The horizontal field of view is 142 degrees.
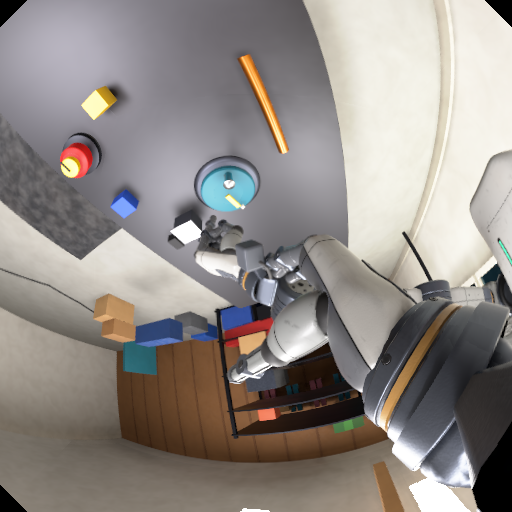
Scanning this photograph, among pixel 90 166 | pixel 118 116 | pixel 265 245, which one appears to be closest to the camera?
pixel 118 116

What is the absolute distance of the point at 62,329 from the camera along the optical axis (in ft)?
12.565

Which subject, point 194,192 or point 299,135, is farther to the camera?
point 194,192

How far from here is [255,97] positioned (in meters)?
0.364

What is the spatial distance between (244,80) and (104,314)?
10.717 ft

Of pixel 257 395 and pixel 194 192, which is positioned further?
pixel 257 395

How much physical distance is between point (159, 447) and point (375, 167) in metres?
7.970

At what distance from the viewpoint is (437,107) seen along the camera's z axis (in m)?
0.983

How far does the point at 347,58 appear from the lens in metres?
0.787

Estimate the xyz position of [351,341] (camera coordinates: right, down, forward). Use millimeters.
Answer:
(36, 32, 68)

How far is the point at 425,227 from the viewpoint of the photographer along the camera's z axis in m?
2.174

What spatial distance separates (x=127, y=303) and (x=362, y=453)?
16.908ft

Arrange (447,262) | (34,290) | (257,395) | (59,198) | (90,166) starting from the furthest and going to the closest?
1. (257,395)
2. (34,290)
3. (447,262)
4. (59,198)
5. (90,166)

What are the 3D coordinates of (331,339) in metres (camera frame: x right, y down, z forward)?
(0.033, 0.036, 0.081)

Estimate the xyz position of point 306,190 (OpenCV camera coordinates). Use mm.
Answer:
(160, -208, 620)

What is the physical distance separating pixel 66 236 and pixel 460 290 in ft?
3.823

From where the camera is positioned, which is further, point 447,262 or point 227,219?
point 447,262

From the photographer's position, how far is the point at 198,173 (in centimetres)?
49.9

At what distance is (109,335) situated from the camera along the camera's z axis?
244.7cm

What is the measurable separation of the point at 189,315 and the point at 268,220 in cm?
326.2

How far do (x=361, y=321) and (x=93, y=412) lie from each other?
8498 millimetres

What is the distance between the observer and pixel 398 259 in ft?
10.941

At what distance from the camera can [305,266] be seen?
12.2cm
